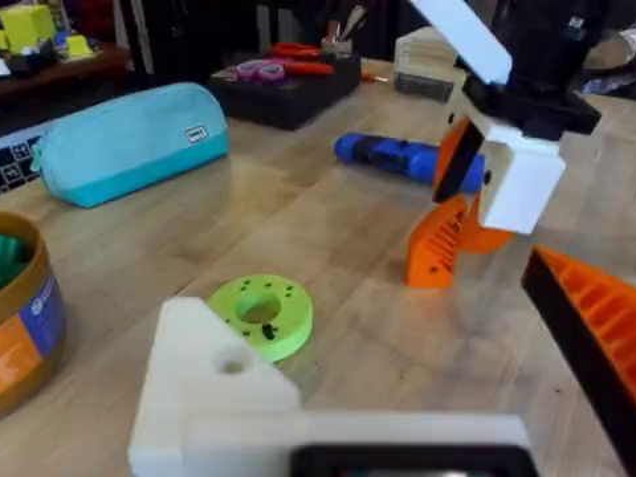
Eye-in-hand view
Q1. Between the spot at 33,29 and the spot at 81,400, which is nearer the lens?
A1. the spot at 81,400

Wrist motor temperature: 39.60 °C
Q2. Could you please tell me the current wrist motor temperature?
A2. The wrist motor temperature is 39.60 °C.

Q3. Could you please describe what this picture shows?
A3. A robot gripper with white and orange parts is over a wooden table that holds a zippered pouch, a ring-shaped object, a cylindrical object and a tub, with more items in the background.

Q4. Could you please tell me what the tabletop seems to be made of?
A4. The tabletop seems to be made of wood.

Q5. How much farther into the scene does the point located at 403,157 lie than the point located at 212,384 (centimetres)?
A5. 47.7 cm

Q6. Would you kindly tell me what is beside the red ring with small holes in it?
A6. The ring with small holes is actually lime green rather than red, and a white part of the robot is beside it.

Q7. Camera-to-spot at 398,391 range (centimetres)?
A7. 35.0 cm

